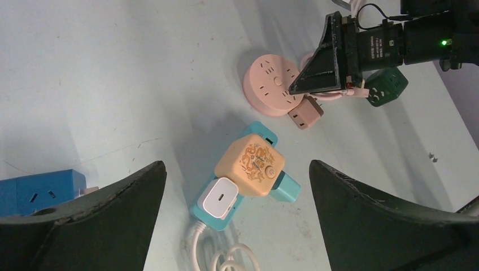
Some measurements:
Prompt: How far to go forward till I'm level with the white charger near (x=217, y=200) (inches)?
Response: 1.3in

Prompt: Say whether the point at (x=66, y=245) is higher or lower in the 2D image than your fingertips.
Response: lower

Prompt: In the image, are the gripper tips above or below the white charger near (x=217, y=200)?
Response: above

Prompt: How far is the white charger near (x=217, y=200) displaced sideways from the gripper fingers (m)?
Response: 0.024m left

